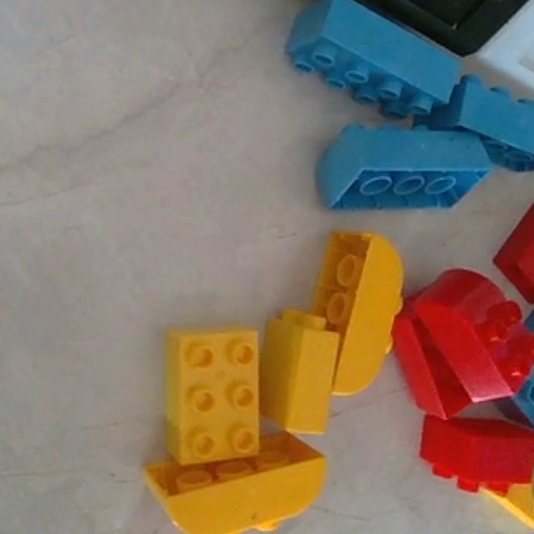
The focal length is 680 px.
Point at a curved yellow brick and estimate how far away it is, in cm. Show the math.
Pixel: (218, 502)
Endpoints: (165, 509), (325, 470)
Size in pixels = sqrt((325 - 165)^2 + (509 - 470)^2) = 165 px
Real size: about 6.2 cm
Depth = focal length * real size / size in pixels = 680 * 6.2 / 165 = 25.6 cm
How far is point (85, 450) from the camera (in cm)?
25.5
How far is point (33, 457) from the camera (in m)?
0.249
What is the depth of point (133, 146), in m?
0.264
